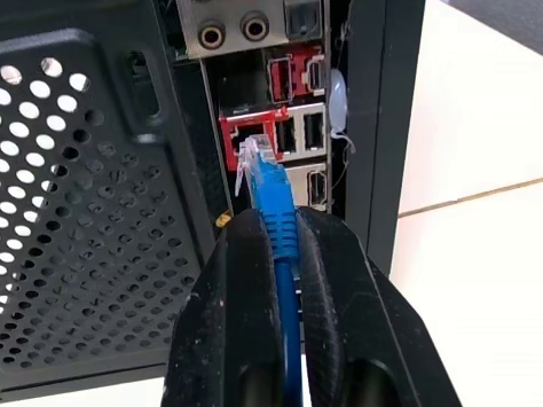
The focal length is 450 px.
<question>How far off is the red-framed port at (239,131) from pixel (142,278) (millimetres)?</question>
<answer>71 millimeters</answer>
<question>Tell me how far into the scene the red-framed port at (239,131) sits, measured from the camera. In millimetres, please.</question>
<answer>It's 137 millimeters away.</answer>
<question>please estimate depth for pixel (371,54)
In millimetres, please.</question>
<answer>Its depth is about 126 millimeters.</answer>
